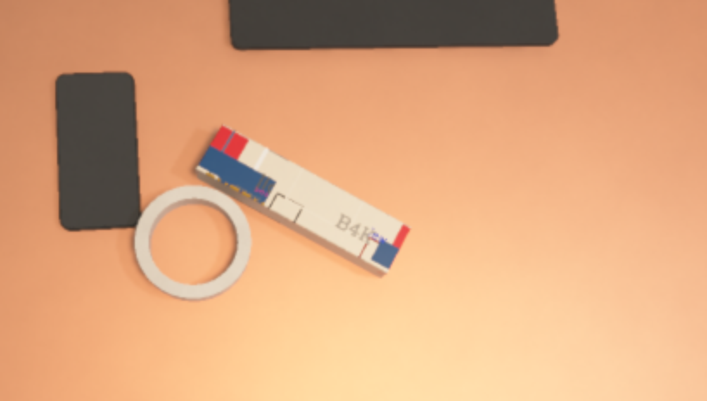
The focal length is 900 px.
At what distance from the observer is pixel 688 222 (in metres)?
0.863

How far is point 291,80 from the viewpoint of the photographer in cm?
84.1

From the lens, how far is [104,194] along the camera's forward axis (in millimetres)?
784

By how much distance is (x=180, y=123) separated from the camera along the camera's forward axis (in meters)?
0.817

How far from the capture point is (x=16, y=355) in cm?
75.1

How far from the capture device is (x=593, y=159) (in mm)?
864

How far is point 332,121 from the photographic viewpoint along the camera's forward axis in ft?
2.746

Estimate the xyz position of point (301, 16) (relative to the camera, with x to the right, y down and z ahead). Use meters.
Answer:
(-0.048, -0.170, 0.844)

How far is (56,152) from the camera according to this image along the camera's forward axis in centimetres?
79.5

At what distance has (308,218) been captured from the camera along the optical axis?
776 mm
